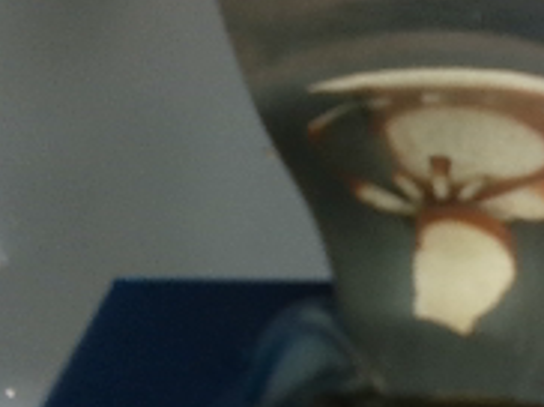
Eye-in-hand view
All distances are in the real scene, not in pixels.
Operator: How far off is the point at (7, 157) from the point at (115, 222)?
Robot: 1.8 centimetres
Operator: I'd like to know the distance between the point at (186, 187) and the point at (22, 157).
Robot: 2.4 centimetres
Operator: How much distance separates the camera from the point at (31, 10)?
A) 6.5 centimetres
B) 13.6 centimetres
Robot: B
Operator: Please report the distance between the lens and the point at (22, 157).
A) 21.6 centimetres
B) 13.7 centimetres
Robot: B
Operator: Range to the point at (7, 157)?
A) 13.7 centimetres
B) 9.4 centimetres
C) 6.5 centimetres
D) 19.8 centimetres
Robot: A
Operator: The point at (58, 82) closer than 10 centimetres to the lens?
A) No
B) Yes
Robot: A
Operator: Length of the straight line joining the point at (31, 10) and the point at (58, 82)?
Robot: 1.1 centimetres
